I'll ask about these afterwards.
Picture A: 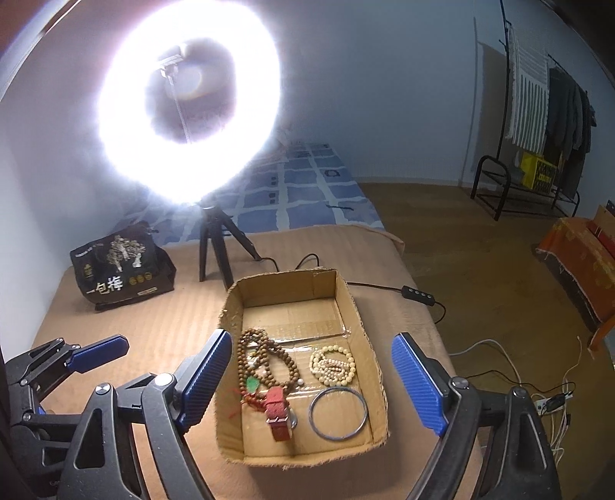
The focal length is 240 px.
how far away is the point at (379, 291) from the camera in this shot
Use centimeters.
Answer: 40.4 centimetres
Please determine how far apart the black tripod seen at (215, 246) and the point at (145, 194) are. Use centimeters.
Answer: 96.6 centimetres
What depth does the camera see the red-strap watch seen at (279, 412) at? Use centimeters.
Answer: 20.1 centimetres
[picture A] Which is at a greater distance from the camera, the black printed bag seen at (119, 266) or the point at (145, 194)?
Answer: the point at (145, 194)
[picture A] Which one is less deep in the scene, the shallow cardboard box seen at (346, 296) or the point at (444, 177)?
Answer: the shallow cardboard box seen at (346, 296)
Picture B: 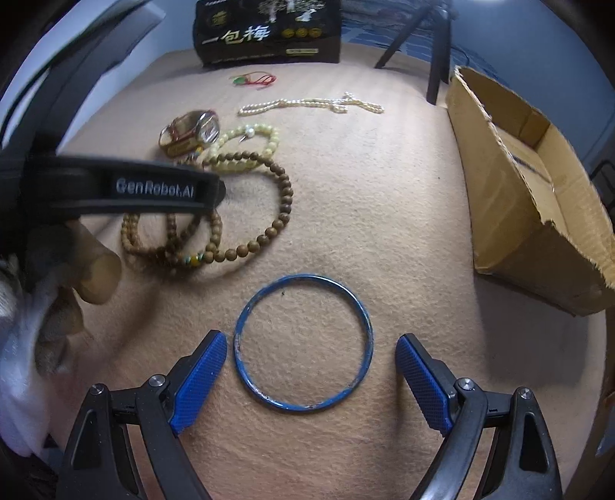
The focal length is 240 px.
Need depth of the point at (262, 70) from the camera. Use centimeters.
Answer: 24.7 centimetres
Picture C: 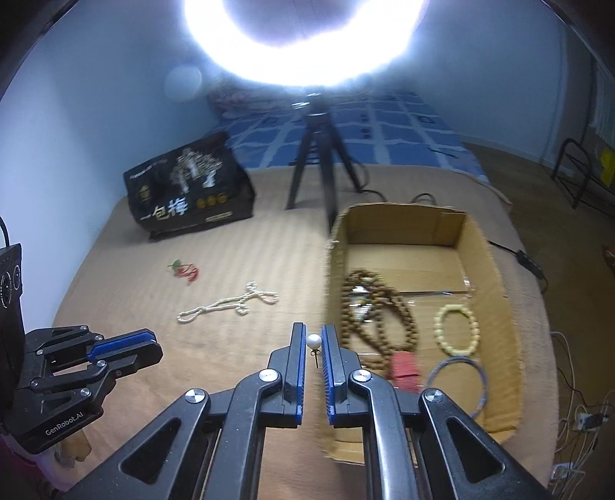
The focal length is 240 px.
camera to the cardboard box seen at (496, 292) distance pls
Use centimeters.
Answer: 18.5 centimetres
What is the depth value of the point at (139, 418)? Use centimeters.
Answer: 19.5 centimetres
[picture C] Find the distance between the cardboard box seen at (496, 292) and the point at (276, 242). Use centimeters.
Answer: 29.5 centimetres
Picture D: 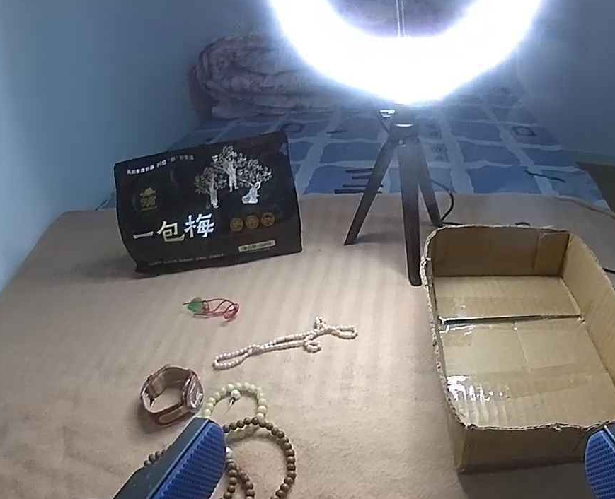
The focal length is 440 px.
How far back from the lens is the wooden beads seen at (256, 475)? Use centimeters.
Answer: 30.2 centimetres
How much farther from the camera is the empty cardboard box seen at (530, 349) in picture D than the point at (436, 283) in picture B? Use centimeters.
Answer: 23.4 centimetres
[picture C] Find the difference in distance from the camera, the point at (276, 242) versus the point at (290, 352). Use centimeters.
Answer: 25.2 centimetres
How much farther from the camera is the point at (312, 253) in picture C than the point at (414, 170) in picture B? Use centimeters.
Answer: 16.4 centimetres
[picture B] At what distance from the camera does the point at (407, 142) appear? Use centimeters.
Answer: 17.2 centimetres
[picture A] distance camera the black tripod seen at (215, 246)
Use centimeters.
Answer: 35.4 centimetres
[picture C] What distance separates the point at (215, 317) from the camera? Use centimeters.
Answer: 27.8 centimetres
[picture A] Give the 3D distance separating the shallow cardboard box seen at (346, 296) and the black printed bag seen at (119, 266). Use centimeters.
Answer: 43.4 centimetres
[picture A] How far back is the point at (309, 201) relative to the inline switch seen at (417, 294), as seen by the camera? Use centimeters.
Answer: 30.9 centimetres
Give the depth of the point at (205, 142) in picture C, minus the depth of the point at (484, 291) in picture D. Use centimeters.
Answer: -13.8 centimetres
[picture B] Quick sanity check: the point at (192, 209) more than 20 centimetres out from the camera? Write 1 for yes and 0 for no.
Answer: 0
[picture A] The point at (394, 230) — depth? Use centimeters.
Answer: 114.3 centimetres
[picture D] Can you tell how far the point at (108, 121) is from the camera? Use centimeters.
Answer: 89.4 centimetres
